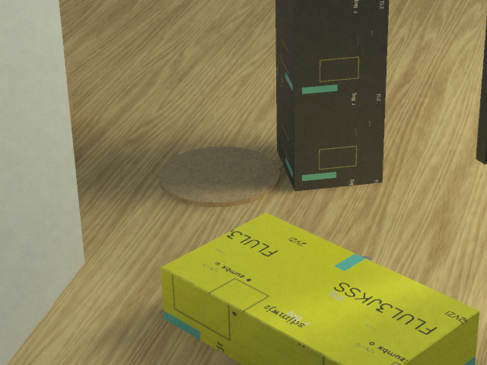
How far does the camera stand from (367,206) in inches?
33.88

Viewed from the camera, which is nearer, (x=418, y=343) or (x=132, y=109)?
(x=418, y=343)

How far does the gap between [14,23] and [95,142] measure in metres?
0.308

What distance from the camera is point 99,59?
1.121m

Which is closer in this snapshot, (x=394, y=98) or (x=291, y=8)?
(x=291, y=8)

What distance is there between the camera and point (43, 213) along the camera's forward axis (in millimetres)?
728

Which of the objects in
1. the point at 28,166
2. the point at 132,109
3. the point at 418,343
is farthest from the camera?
the point at 132,109

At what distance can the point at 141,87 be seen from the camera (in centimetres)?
106.0

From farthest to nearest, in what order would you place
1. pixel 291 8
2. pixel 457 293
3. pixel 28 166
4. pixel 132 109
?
1. pixel 132 109
2. pixel 291 8
3. pixel 457 293
4. pixel 28 166

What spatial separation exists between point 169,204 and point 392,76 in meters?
0.297

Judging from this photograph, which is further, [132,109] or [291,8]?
[132,109]

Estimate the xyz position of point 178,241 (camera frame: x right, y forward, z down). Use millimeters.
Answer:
(-45, 823, 41)

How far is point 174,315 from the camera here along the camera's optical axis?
72.8cm

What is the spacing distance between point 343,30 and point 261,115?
0.619 ft

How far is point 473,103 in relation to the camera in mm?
1014

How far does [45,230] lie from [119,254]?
87 mm

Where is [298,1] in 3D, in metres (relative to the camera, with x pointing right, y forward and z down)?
(0.038, 0.814, -0.123)

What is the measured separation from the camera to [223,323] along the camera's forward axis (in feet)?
2.279

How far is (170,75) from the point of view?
1.083 metres

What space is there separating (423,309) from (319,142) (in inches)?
8.77

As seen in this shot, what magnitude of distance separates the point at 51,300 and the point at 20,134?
12.4 cm

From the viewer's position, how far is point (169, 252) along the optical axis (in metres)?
0.810

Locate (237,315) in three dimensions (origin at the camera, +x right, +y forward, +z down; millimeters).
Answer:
(-4, 682, 76)
